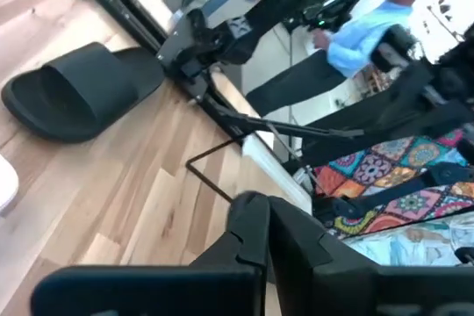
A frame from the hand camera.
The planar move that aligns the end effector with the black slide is 22.5 cm left and 1.0 cm up.
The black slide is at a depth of 33.8 cm.
